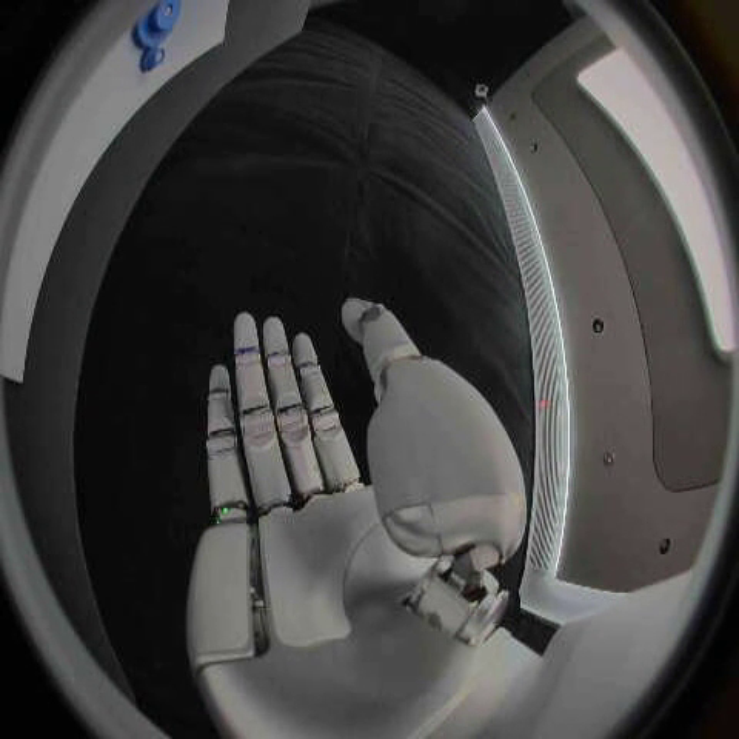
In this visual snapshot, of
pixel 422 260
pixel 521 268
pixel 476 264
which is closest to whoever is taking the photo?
pixel 422 260

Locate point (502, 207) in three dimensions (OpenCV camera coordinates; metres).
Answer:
(1.342, -1.249, 1.500)

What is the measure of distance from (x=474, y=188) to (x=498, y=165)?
0.920 m

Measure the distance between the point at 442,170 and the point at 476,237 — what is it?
1.489ft

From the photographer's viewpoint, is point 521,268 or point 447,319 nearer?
point 447,319

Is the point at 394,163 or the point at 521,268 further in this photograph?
the point at 521,268

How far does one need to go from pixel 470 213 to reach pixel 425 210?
1.613ft

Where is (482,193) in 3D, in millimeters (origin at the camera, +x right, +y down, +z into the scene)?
(1004, -1185, 1338)

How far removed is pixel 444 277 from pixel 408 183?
1.513 feet

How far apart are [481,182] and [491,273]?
0.903 m

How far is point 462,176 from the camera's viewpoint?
1233 millimetres

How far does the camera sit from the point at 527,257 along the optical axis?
4.303 feet

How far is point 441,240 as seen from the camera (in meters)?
0.944

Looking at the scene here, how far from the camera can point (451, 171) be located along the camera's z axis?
45.94 inches

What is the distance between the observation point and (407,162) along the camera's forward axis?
0.956 metres

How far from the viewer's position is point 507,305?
44.75 inches

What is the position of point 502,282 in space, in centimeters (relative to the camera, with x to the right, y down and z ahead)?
(93.8, -46.6, 116.8)

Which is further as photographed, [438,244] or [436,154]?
[436,154]

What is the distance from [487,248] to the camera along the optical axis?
1.158 metres

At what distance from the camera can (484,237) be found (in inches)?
45.91

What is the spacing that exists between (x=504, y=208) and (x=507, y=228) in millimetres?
270

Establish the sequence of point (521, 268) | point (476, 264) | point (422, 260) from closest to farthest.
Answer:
point (422, 260) < point (476, 264) < point (521, 268)

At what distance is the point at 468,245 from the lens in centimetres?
105.7
